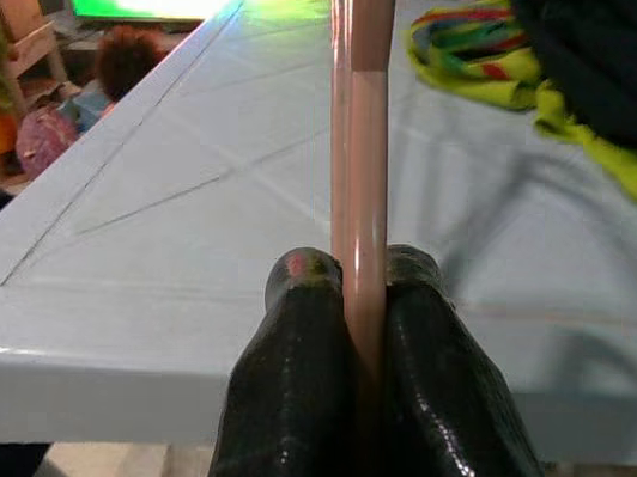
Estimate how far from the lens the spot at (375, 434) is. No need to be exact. 7 cm.
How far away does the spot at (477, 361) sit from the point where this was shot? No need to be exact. 6 cm.
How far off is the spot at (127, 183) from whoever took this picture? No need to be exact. 23 cm.
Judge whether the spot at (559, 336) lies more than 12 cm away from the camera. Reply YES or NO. YES.
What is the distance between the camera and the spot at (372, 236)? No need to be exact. 8 cm.
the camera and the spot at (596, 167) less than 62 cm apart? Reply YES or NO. YES.
